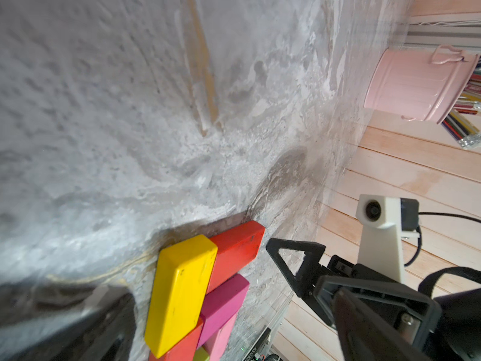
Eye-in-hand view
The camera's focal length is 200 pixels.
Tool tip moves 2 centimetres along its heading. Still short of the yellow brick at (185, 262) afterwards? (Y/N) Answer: N
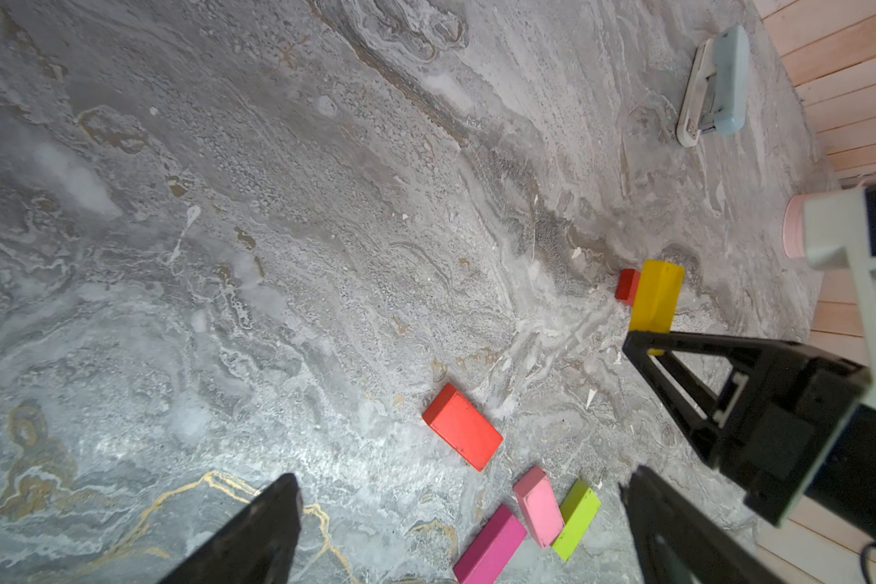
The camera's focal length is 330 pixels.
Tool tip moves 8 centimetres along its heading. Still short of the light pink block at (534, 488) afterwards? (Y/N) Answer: Y
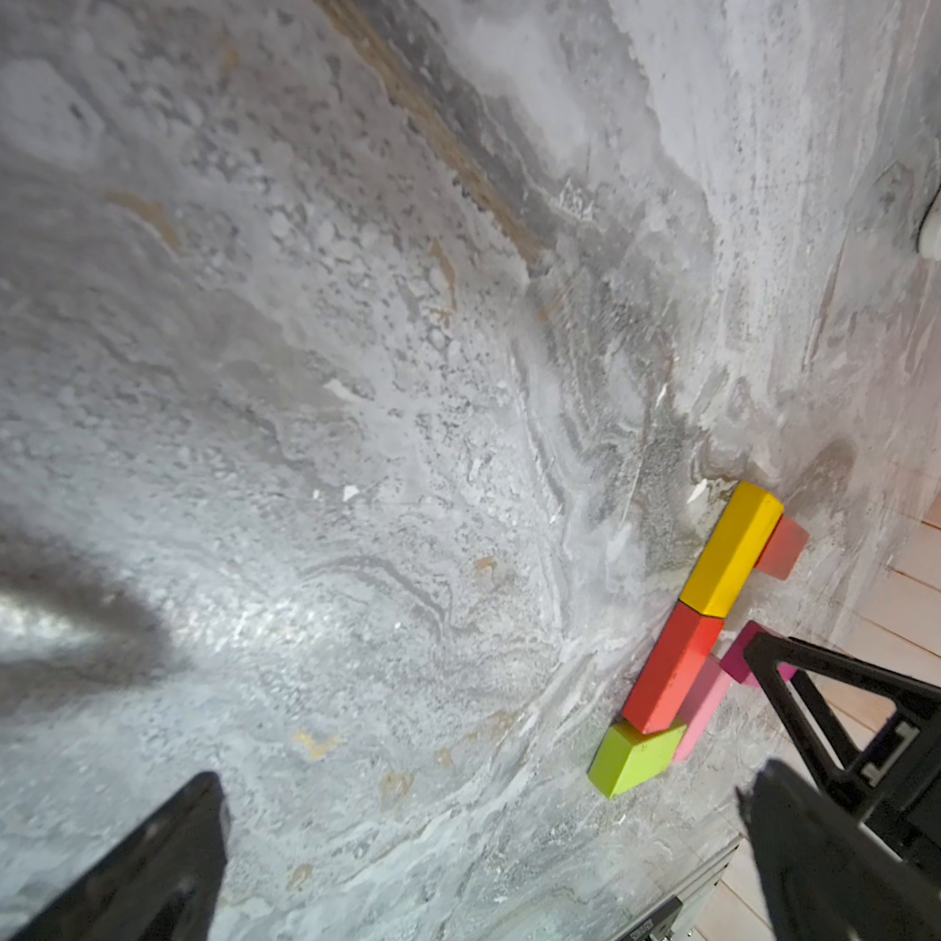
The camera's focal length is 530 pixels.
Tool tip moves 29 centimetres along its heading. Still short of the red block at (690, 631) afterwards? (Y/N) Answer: N
